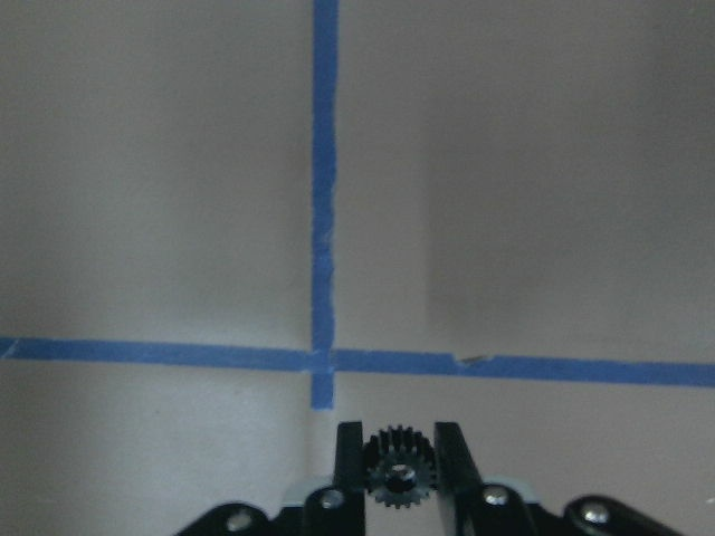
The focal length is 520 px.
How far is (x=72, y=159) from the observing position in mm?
218

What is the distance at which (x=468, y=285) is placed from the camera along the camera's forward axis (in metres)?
0.21

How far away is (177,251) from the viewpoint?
0.722 ft

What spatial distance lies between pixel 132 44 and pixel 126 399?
0.15 m

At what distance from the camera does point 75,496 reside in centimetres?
23.8

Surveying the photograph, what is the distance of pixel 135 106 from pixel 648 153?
0.21 m

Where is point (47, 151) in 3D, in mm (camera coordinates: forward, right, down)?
(219, -132, -49)

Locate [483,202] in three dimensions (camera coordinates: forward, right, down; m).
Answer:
(0.208, 0.049, -0.026)

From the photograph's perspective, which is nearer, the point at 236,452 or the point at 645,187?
the point at 645,187

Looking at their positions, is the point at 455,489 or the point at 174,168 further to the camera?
the point at 174,168

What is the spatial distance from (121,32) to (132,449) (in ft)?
0.59

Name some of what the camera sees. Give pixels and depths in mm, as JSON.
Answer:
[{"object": "bearing gear", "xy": [399, 476], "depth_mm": 134}]

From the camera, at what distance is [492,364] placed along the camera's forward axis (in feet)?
0.71

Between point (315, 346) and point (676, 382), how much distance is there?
149 millimetres

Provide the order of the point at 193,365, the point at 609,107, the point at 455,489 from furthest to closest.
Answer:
1. the point at 193,365
2. the point at 609,107
3. the point at 455,489

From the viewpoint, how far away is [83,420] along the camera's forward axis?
23.3cm

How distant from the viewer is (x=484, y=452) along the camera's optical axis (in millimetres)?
221

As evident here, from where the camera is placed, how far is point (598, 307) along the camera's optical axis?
0.690ft
